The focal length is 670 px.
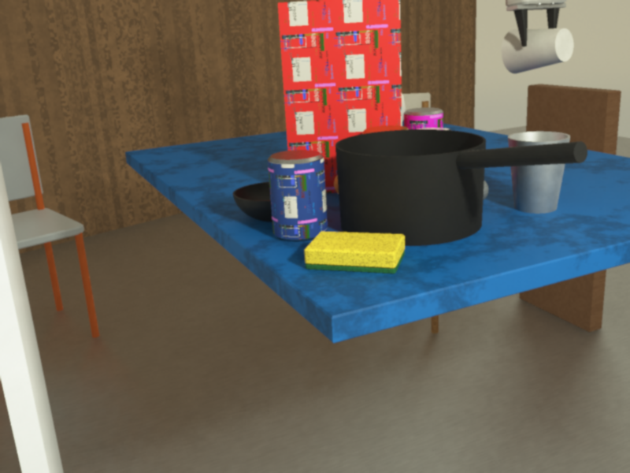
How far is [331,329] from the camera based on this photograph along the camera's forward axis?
2.175 ft

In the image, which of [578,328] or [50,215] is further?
[50,215]

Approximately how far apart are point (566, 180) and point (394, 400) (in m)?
1.177

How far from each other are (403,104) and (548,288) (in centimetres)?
150.2

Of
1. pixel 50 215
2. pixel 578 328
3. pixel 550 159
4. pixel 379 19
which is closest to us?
pixel 550 159

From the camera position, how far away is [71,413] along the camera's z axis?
2.143 m

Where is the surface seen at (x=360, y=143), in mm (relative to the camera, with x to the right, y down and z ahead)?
(66, -136, 976)

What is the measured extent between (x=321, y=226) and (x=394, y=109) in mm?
289

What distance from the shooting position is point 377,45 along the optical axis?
1046mm

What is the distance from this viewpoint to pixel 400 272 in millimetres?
762

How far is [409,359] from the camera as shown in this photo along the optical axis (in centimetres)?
235.8

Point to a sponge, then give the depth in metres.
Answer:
(355, 252), 0.762 metres

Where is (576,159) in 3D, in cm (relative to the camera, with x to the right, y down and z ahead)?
(26.5, -7.8, 67.8)

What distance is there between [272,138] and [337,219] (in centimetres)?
75.6

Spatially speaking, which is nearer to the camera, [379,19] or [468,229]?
[468,229]

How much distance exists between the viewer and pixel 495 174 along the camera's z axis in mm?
1184

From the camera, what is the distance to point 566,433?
1899 millimetres

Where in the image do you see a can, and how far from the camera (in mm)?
(298, 195), 863 mm

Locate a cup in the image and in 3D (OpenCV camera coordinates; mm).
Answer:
(536, 180), at (307, -78, 928)

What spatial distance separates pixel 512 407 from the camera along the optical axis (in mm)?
2038
